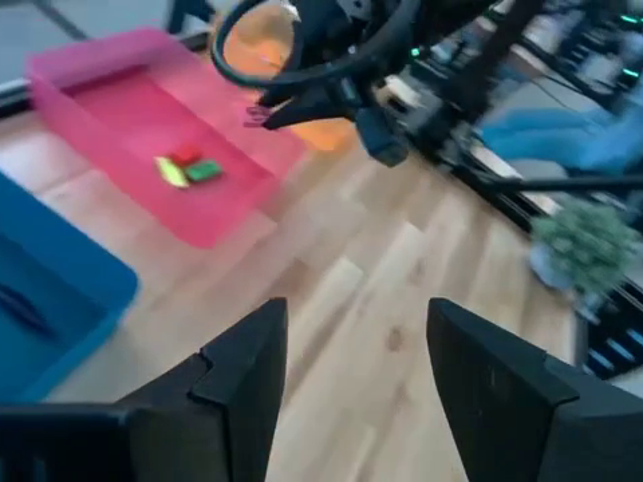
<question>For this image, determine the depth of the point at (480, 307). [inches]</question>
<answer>I'd say 23.9 in.</answer>
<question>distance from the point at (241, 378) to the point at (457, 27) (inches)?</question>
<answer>Straight line: 12.4 in.</answer>
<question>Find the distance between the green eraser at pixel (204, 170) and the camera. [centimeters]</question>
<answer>Somewhere near 52.2 cm.</answer>
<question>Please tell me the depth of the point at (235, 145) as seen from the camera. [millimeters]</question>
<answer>Approximately 584 mm.</answer>
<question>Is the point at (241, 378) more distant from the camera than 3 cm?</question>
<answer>yes</answer>
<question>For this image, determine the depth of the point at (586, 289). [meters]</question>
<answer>About 0.660 m.</answer>
